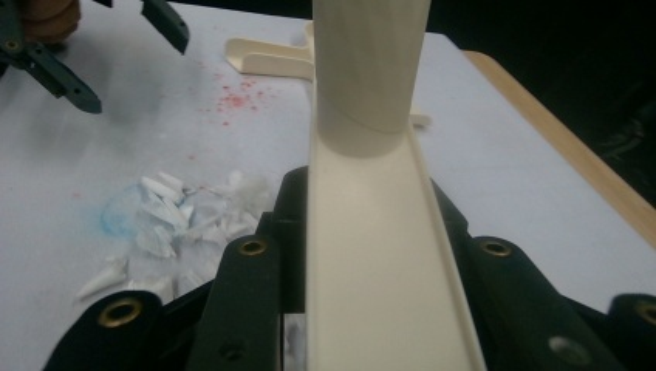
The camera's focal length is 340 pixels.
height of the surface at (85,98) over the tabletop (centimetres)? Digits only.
4.1
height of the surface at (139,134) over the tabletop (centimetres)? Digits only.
0.0
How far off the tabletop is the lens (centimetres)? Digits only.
17.9
